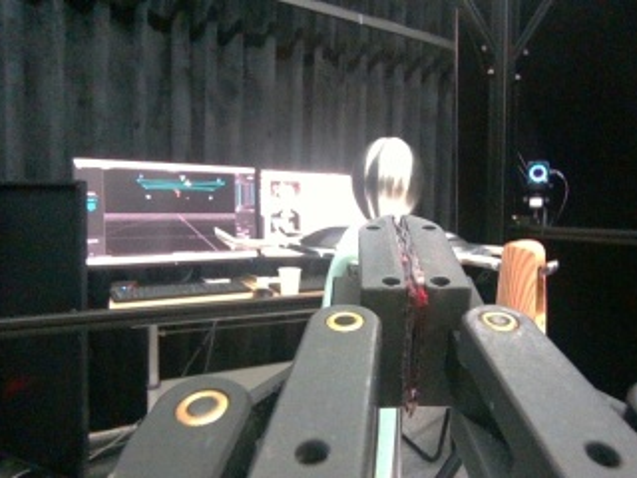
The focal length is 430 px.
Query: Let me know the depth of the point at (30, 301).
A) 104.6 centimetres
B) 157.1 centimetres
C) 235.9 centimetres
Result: B
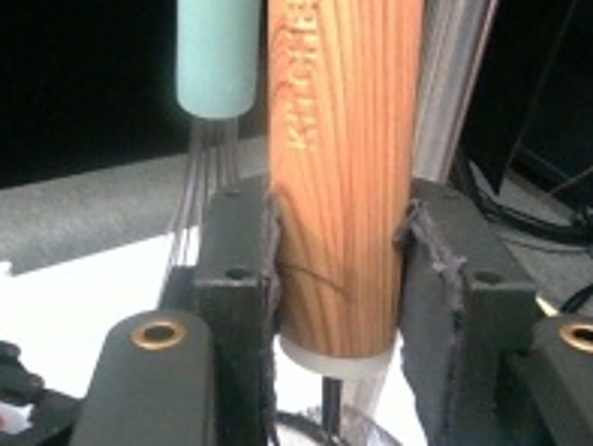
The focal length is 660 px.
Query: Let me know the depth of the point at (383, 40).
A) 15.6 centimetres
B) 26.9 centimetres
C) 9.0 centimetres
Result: C
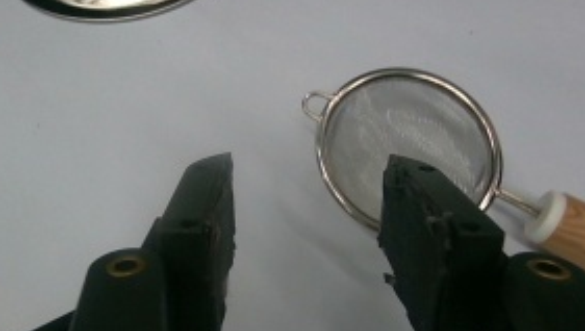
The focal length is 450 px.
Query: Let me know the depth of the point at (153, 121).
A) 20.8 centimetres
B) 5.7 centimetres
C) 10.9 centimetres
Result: A
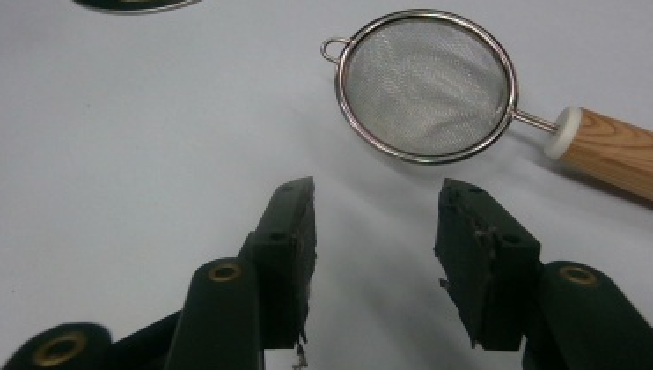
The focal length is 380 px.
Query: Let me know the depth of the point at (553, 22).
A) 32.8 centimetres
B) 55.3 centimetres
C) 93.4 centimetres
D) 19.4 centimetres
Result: D
